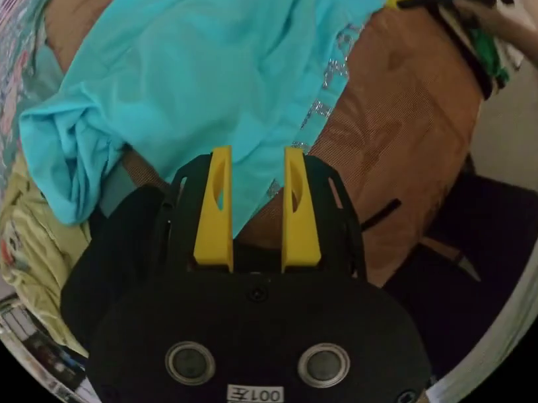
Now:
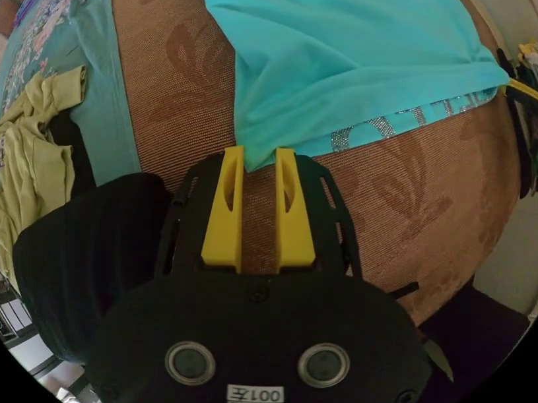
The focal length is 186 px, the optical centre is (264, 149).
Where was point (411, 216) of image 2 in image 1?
[363, 146]
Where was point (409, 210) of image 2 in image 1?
[359, 142]
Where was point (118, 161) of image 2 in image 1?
[120, 191]
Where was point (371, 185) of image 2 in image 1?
[316, 133]
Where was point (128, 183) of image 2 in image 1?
[136, 196]
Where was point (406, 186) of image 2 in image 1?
[348, 124]
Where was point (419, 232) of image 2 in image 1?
[377, 156]
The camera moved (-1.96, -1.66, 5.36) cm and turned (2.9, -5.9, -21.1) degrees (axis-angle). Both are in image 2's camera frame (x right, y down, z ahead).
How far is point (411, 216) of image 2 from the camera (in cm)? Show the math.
Match in image 1: (363, 146)
Lens distortion: too large to triangulate
Depth ≈ 16.8 cm
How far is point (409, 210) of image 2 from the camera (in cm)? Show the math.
Match in image 1: (359, 142)
Lens distortion: too large to triangulate
Depth ≈ 16.9 cm
